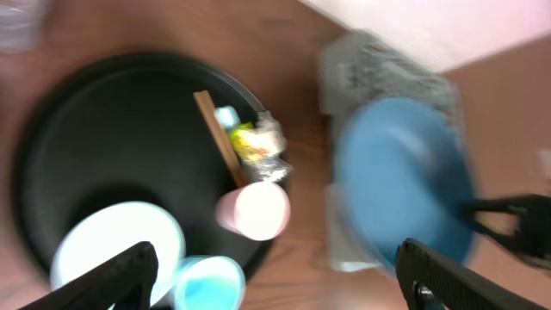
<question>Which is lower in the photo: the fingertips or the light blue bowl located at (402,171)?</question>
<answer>the fingertips</answer>
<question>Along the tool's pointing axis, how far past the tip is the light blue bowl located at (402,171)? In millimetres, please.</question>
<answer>234</answer>
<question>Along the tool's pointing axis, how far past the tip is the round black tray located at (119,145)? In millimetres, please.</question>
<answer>253</answer>
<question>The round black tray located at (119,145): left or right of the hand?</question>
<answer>left</answer>
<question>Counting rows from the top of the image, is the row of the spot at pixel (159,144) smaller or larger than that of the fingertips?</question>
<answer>smaller</answer>
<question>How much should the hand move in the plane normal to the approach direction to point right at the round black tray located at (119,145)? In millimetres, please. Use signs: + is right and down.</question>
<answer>-202, 73</answer>
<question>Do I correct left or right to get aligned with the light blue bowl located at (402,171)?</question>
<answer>right</answer>
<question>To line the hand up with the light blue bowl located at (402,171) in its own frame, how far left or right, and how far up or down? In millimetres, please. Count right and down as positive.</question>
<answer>156, 99</answer>
